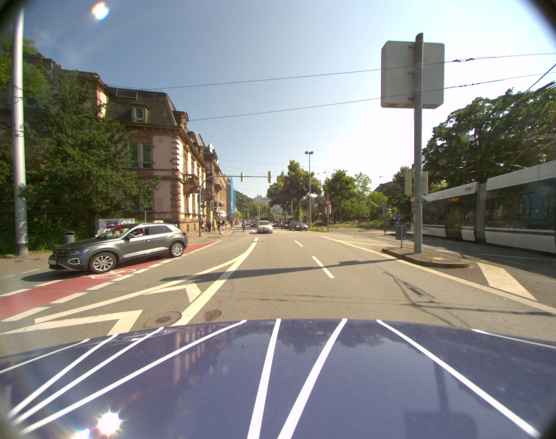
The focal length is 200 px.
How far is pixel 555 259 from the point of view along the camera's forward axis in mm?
7086

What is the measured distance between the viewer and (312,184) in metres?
36.9

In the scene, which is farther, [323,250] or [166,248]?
[323,250]

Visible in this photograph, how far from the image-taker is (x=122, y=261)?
6.62m

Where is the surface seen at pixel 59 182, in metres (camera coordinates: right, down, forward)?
(-12.92, -2.33, 11.47)

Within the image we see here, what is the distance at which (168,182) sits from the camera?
1796cm

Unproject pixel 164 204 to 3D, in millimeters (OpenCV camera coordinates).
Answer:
(-10526, -1592, 17919)

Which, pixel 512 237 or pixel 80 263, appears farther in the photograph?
pixel 512 237

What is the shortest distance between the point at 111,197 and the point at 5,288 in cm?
671

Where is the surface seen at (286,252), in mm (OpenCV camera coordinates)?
(383, 1712, 10813)

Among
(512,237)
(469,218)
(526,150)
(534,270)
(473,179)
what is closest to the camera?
(534,270)

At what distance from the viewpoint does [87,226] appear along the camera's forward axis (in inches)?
530

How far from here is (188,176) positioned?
19950mm

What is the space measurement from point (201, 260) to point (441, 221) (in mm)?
20072

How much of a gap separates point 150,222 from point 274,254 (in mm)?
14319

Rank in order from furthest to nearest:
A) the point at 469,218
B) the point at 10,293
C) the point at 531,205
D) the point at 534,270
the point at 469,218, the point at 531,205, the point at 534,270, the point at 10,293

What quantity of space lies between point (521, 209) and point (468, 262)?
3.50 meters

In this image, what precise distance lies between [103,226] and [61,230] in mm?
2268

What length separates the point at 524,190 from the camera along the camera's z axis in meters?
8.24

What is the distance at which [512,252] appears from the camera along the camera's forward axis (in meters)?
8.77

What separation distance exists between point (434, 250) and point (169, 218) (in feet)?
68.8

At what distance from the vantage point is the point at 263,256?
883 cm

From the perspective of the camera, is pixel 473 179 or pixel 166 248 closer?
pixel 166 248
